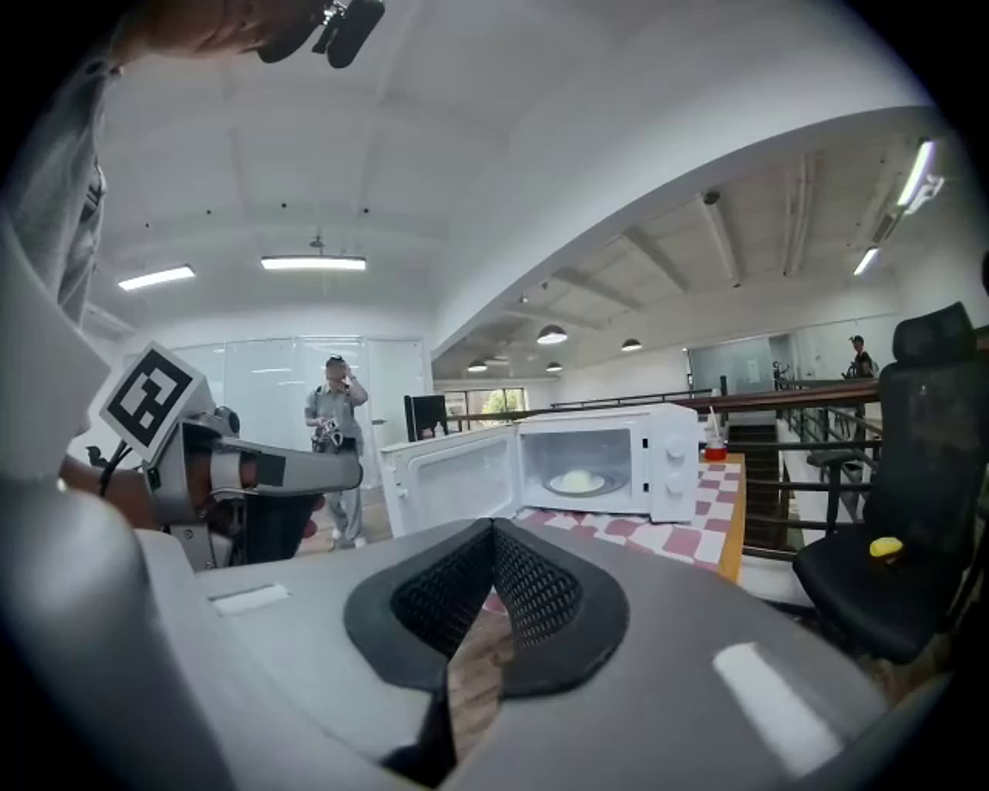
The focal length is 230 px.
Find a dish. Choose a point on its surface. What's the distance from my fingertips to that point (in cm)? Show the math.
Where the fingertips would meet: at (480, 507), depth ≈ 10.7 cm
Dish: at (575, 484), depth ≈ 60.4 cm
Forward = object depth − fingertip depth = 60.4 − 10.7 = 49.7 cm
Right of the fingertips ≈ 22.9 cm
Down from the fingertips ≈ 18.8 cm
Total distance = √(forward² + right² + down²) = √(49.7² + 22.9² + 18.8²) = 57.9 cm
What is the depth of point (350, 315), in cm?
327.9
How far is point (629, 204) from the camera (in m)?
1.059
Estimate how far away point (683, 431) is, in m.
0.408
